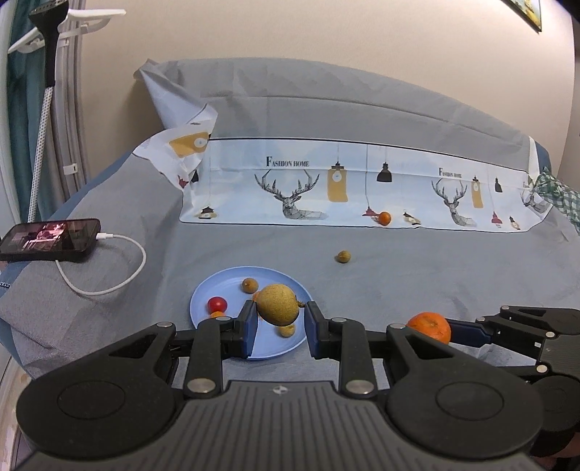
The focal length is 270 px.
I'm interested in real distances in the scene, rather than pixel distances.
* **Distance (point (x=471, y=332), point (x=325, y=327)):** 5 inches
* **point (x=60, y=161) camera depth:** 24 inches
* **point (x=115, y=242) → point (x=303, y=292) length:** 12 inches
